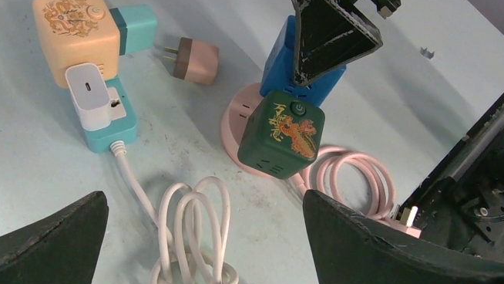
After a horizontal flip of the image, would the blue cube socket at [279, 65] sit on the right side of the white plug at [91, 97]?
No.
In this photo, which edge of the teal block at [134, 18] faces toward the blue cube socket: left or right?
Right.
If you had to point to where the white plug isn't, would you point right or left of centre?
Right.
